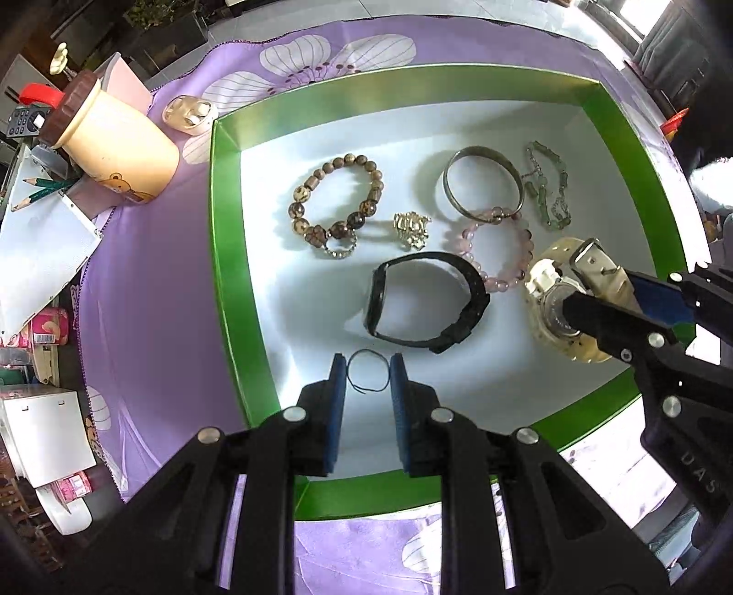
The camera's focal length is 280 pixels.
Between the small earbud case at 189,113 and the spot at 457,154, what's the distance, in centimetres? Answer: About 24.1 centimetres.
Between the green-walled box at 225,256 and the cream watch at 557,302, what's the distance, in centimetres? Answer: About 15.4 centimetres.
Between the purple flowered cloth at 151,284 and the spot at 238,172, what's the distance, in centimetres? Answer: About 12.7 centimetres.
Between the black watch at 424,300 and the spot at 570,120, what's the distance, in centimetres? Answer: About 21.2 centimetres.
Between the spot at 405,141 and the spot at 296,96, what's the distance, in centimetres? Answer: About 9.1 centimetres.
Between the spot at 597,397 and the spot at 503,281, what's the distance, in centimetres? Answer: About 9.8 centimetres.
